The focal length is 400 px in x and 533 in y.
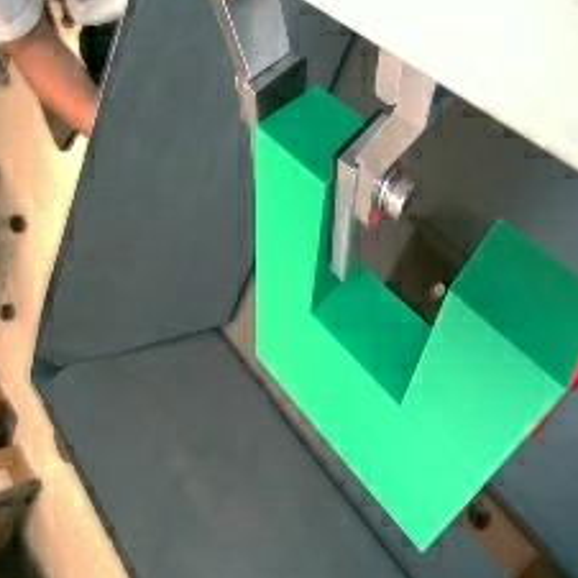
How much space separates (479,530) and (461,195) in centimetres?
23.0

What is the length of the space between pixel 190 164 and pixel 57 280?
0.194m

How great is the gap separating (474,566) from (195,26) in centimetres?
48.6

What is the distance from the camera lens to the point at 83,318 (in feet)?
1.622

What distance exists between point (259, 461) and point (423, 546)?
0.319 m

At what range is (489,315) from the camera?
0.095 m

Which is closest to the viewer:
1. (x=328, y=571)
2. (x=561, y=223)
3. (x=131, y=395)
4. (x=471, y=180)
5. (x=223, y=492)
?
(x=561, y=223)

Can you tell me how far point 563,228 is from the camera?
13.29 inches

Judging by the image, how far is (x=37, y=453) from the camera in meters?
2.219

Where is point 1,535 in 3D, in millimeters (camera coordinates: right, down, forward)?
(-1606, 1035, 2197)

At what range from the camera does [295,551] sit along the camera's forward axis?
41.4cm

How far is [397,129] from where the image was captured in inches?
4.20

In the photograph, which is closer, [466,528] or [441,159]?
[466,528]

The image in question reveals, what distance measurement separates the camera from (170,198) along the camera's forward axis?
0.459 metres

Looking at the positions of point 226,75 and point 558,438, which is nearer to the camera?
point 558,438

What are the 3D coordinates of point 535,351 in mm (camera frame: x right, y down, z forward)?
(57, 11, 91)

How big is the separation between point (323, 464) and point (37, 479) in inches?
93.22

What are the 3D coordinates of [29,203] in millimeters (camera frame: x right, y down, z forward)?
(-1412, -350, 2171)

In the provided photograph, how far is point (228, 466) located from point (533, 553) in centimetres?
30.1

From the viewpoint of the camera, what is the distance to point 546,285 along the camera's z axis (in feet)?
0.336

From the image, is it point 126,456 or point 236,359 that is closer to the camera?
point 126,456

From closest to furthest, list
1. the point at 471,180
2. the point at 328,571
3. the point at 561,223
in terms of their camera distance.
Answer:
the point at 561,223, the point at 471,180, the point at 328,571

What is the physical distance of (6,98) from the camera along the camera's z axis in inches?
89.30
